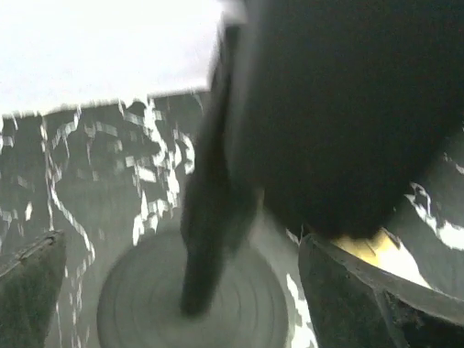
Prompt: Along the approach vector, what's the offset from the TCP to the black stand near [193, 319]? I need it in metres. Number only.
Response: 0.005

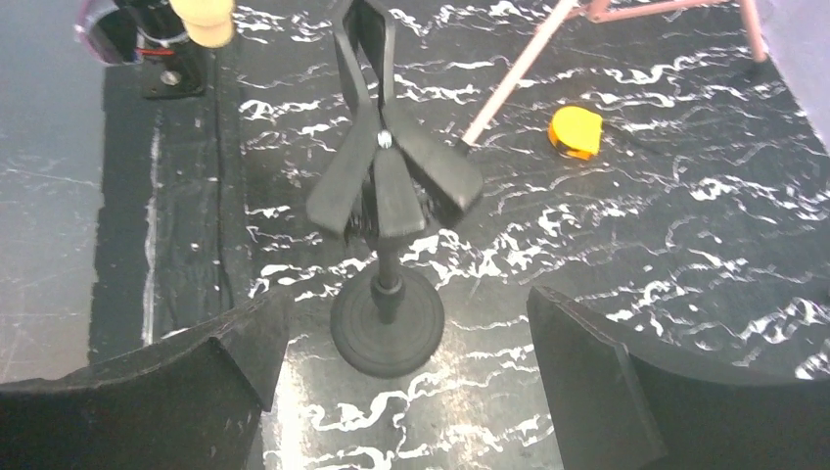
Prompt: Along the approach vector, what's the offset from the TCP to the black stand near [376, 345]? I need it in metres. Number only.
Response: 0.102

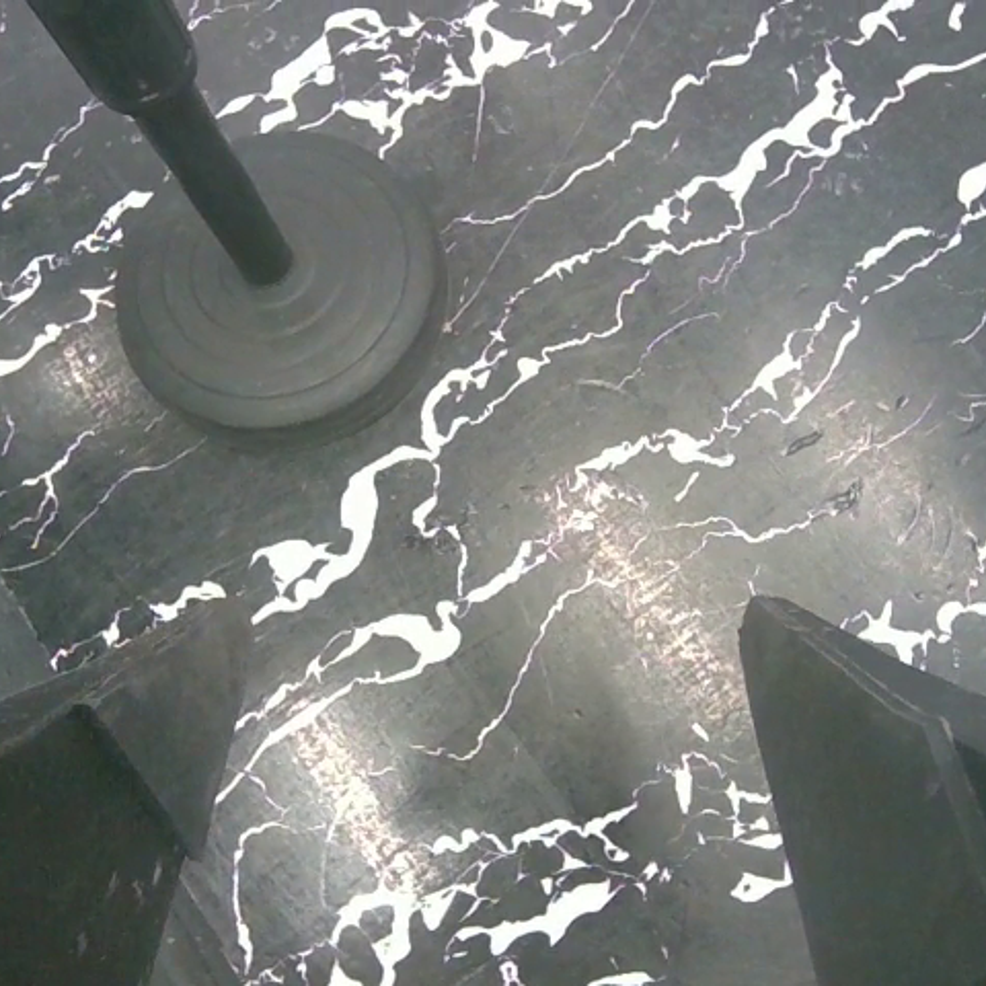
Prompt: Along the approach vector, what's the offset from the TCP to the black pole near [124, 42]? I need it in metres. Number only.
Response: 0.101

